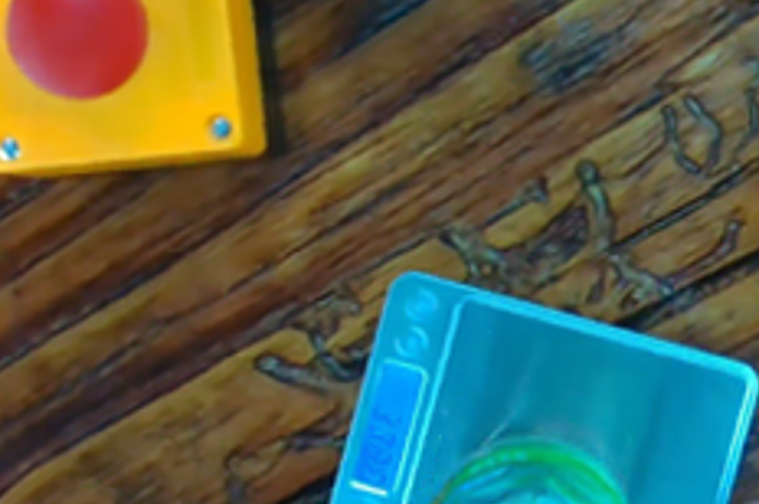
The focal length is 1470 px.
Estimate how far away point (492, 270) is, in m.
0.49
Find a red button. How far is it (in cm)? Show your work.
Pixel: (80, 24)
Edges: (8, 27), (145, 27)
Size in the image = 145 - 8 = 137 px
Real size ≈ 3.8 cm
Depth = focal length * real size / size in the image = 1470 * 3.8 / 137 = 40.8 cm
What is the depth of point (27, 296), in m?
0.51
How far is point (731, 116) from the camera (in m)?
0.49
